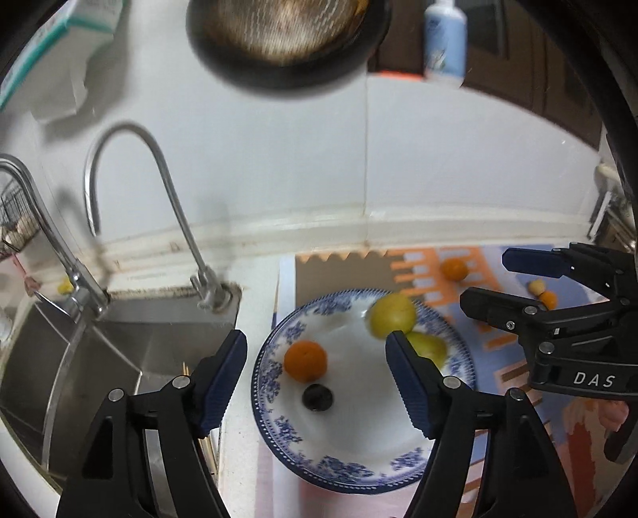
Operator: Pixel 321,101 further away than pixel 404,444? Reply YES or NO.
Robot: YES
Operator: Pixel 413,433 farther than pixel 508,321 by?
Robot: 7.4 centimetres
Operator: Say the depth of pixel 383,130.
Robot: 26.7 centimetres
Operator: Estimate the distance from the camera to pixel 232,414.
Robot: 19.6 centimetres
